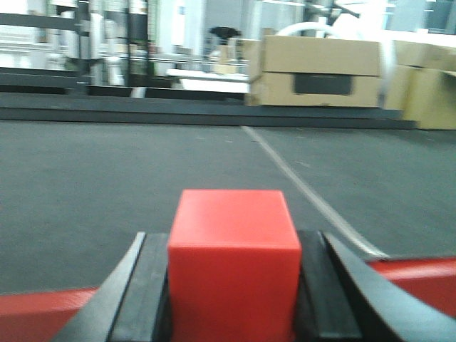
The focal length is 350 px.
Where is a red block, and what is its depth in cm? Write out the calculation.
Location: (235, 247)
Opposite edges: (169, 265), (299, 265)
Span in the image = 299 - 169 = 130 px
Physical span: about 3.4 cm
Distance from the camera = focal length * physical span / span in the image = 350 * 3.4 / 130 = 9.2 cm
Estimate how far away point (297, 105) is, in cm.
125.5
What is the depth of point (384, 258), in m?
0.549
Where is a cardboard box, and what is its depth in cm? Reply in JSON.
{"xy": [431, 105], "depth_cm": 130.3}
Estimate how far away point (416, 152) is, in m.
1.167
